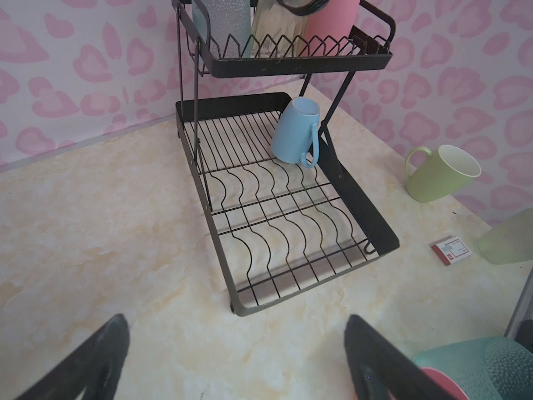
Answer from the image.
In the frame, the pink tumbler relative to the pale green mug near column 450, row 168 is on the left.
If the pale green mug near column 450, row 168 were picked up and set down at the light blue mug near column 296, row 131, it would have traveled across the image to the left.
Measured along the camera's axes, the move that sends the pink tumbler near column 332, row 21 to where the dish rack near column 296, row 225 is comes to 24 millimetres left, 280 millimetres down and 95 millimetres forward.
the on-screen vertical direction for getting the pink tumbler to the light blue mug near column 296, row 131 is down
Vertical direction in the photo, the pink tumbler to the pale green mug near column 450, row 168: down.
